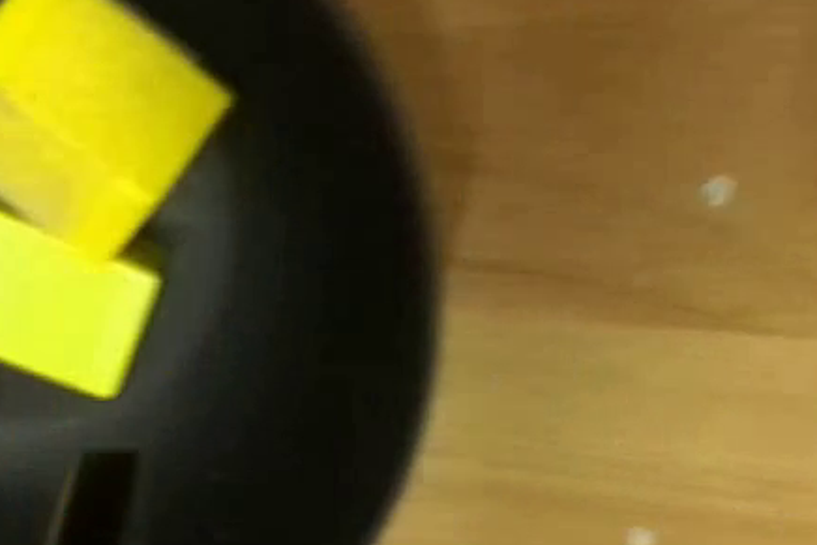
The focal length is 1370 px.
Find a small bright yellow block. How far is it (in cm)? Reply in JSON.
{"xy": [77, 109], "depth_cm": 23.1}
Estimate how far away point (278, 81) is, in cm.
23.5
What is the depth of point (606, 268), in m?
0.275
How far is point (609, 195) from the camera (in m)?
0.269
